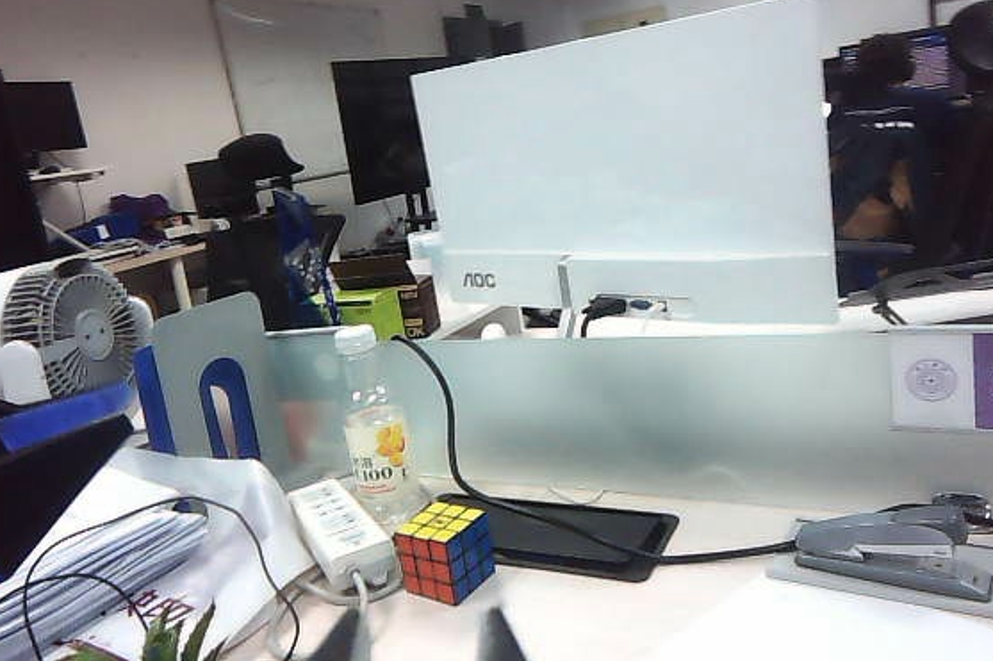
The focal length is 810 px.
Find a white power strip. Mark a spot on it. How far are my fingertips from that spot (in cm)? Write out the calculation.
Where the fingertips would meet: pixel (423, 617), depth ≈ 9.6 cm
White power strip: pixel (337, 533), depth ≈ 73.9 cm
Ahead = object depth - fingertip depth = 73.9 - 9.6 = 64.3 cm
Right of the fingertips ≈ -13.8 cm
Down from the fingertips ≈ 17.4 cm
Total distance = √(ahead² + right² + down²) = √(64.3² + (-13.8)² + 17.4²) = 68.0 cm
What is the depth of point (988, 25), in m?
1.47
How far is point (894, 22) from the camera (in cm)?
586.5
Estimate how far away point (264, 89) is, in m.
5.20
